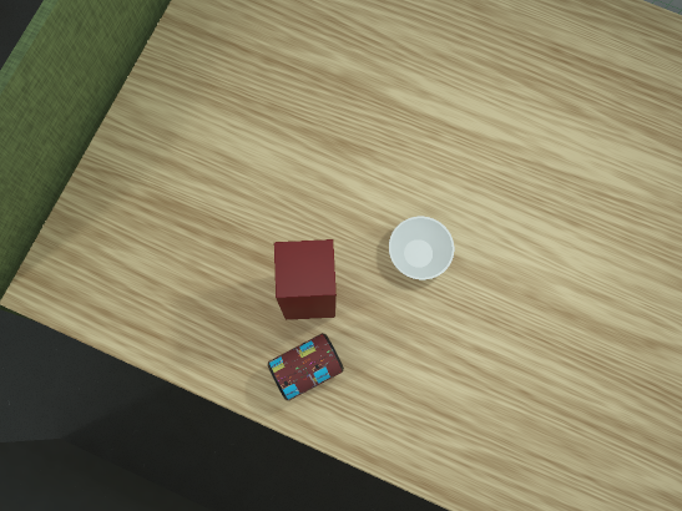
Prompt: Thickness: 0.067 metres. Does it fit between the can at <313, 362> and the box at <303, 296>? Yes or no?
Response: No

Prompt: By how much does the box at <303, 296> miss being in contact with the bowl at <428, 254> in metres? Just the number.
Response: 0.100

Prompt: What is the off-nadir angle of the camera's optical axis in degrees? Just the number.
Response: 15

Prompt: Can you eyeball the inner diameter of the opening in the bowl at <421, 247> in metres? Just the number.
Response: 0.107

